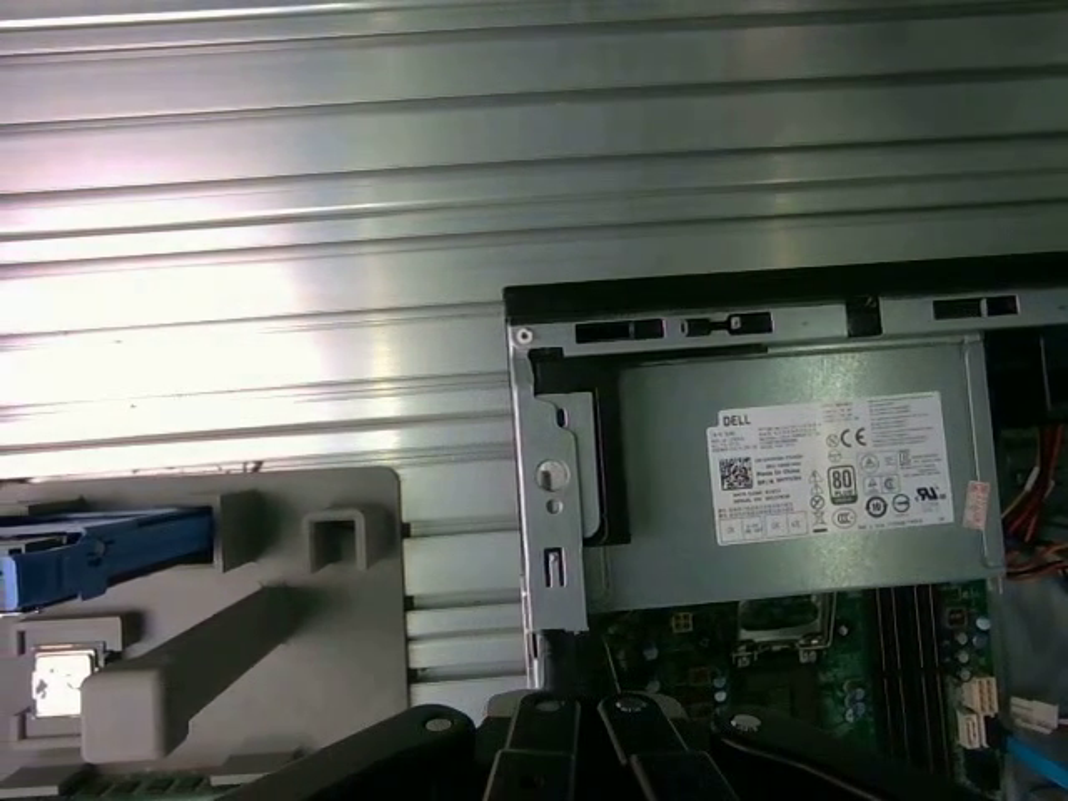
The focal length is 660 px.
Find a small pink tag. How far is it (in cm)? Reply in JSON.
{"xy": [977, 496], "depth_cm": 21.0}
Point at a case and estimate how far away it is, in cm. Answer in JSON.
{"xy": [529, 499], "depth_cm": 19.2}
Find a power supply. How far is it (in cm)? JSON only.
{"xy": [668, 543], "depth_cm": 20.7}
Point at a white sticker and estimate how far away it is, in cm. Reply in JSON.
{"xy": [830, 469], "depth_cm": 20.9}
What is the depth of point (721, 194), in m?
0.376
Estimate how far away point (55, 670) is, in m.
0.335
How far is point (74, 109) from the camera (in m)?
0.368
